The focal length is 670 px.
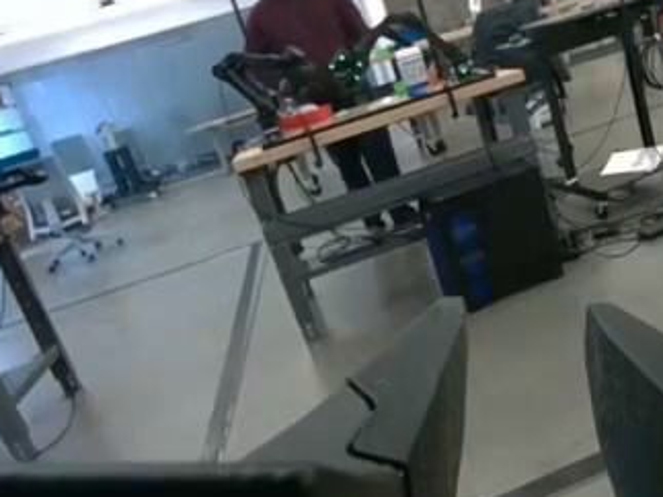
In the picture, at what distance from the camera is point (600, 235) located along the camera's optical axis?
2719mm

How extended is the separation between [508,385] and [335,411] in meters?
2.11

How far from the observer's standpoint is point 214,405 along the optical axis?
2620 mm

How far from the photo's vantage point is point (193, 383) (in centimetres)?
288.3

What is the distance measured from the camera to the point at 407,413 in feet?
0.23

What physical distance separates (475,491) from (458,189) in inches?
46.69

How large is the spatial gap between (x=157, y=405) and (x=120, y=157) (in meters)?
3.12

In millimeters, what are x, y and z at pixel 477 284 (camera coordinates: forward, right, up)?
(2608, 583, -144)

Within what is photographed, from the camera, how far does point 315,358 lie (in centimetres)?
270.4

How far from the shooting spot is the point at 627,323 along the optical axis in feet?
0.29

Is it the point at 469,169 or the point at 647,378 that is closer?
the point at 647,378

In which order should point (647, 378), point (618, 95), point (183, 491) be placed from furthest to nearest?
point (618, 95)
point (647, 378)
point (183, 491)

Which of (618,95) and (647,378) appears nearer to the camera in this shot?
(647,378)

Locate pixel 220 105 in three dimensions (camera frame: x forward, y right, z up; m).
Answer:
(5.425, -0.839, 1.124)

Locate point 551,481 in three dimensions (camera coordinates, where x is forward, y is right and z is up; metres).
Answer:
(1.583, 0.536, -0.573)

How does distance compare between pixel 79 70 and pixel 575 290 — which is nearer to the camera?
pixel 575 290

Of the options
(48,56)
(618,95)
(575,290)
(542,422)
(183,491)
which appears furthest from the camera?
(48,56)

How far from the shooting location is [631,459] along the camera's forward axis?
8.1cm

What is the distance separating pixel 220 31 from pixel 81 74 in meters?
1.06

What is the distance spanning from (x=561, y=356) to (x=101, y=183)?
170.69 inches

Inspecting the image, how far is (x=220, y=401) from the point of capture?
8.672 ft

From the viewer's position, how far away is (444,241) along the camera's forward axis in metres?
2.55

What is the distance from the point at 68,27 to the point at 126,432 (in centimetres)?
352.8
